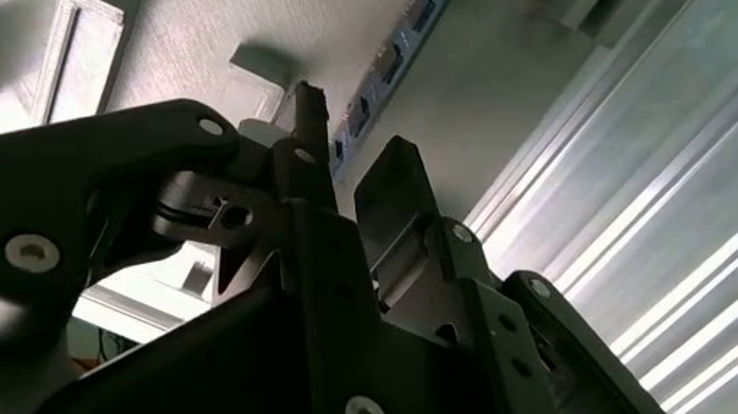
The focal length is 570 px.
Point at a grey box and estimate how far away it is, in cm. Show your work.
Position in the image: (98, 6)
Edge pixels: (50, 41), (120, 62)
Apparent size = √((120 - 50)² + (62 - 41)²) = 73 px
Physical size ≈ 1.9 cm
Depth = focal length × physical size / apparent size = 570 × 1.9 / 73 = 14.8 cm
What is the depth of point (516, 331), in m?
0.094
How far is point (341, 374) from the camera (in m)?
0.071
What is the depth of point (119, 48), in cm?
16.2
